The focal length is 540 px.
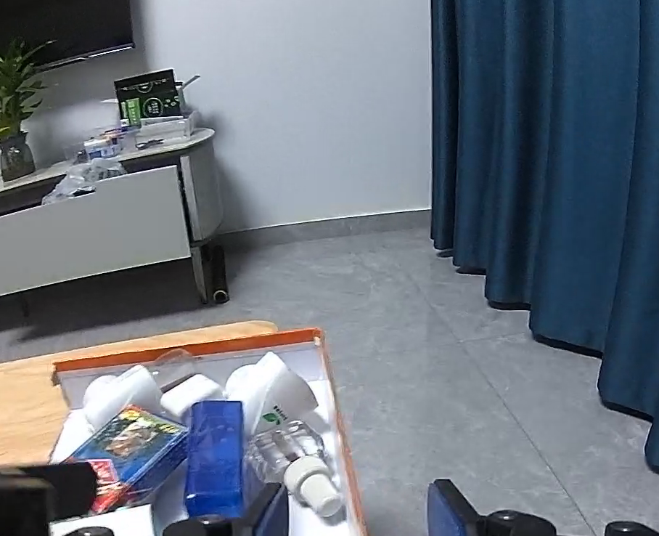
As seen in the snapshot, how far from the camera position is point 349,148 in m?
1.863

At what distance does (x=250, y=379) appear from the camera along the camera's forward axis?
37.1 centimetres

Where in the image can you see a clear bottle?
(290, 452)

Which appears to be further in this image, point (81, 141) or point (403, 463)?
point (81, 141)

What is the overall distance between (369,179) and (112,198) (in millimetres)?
937

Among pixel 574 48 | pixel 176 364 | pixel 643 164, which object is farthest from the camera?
pixel 574 48

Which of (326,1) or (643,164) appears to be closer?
(643,164)

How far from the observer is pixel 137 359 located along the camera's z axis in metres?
0.422

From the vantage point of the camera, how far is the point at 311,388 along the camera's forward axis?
1.370 ft

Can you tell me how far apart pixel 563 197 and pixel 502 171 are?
0.802 ft

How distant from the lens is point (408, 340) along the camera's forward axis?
128.9 centimetres

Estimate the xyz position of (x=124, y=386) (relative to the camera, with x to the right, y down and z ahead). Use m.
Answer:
(-0.153, 0.083, 0.373)

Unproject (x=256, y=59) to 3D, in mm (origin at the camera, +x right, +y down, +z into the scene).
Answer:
(-244, -698, 1695)

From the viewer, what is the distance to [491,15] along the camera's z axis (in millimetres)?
1326

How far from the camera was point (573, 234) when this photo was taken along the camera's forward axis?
1.110m

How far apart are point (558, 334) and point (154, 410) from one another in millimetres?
1061

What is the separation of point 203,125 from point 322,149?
41.5cm

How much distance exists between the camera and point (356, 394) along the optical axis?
1.110 meters
